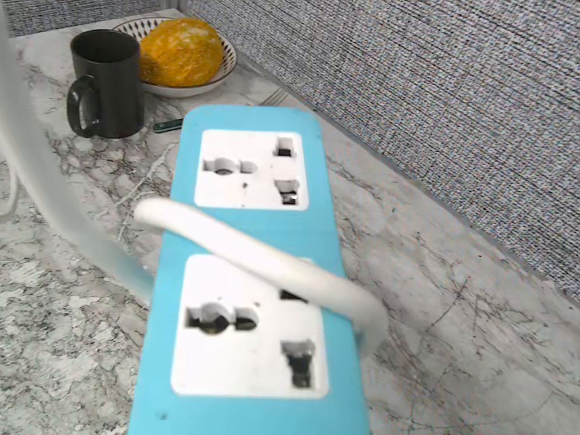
If you cut the photo in half but wanted to keep the dark mug, which half would you throw away, right or left?
right

Which side edge of the image is the dark mug not close to, right or left?
right

